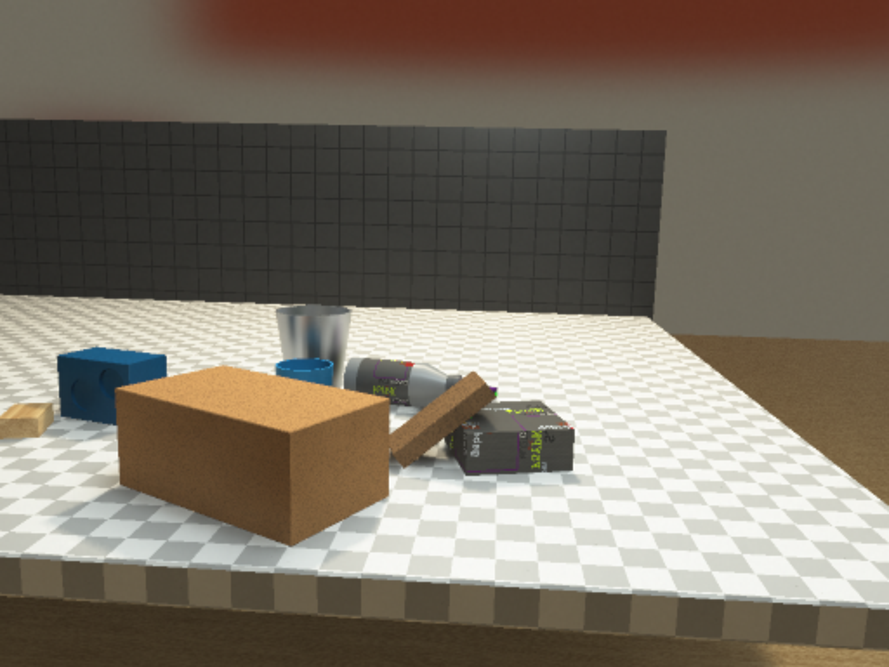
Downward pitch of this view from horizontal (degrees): 10
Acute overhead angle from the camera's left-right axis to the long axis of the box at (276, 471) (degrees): 33
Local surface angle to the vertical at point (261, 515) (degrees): 0
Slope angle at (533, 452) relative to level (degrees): 90
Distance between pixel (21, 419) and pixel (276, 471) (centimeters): 34.7
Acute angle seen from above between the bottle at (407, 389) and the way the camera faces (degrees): 74
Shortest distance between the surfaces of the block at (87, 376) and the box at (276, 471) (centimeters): 12.2
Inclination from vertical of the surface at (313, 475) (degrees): 0
